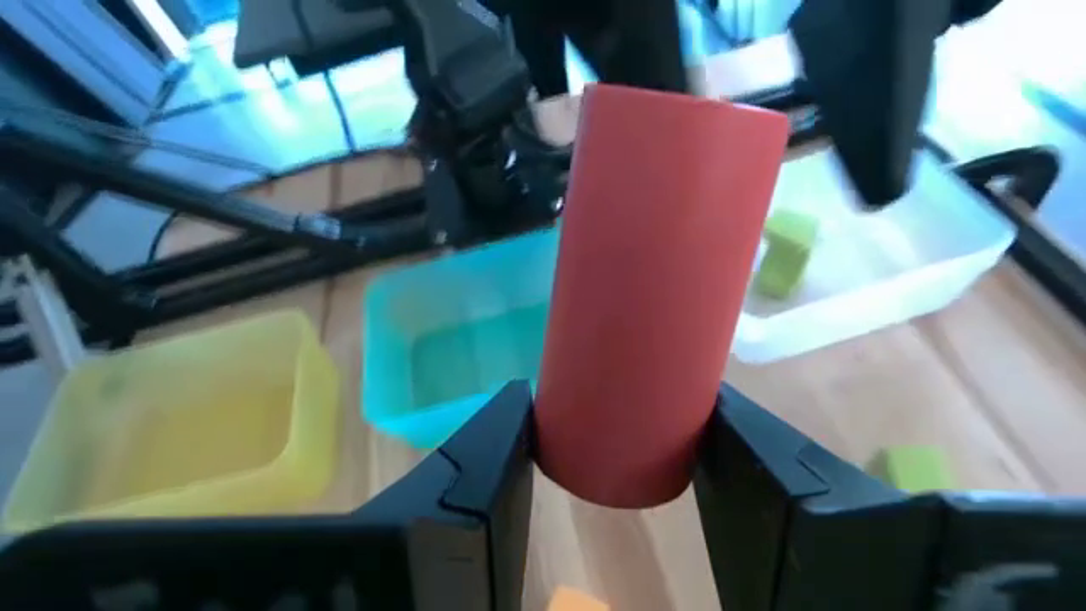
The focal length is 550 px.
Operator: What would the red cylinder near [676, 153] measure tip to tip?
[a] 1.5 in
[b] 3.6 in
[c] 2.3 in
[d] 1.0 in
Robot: [c]
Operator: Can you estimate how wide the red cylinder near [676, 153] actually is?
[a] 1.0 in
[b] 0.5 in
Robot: [a]
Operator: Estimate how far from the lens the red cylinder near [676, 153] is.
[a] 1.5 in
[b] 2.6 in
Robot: [b]
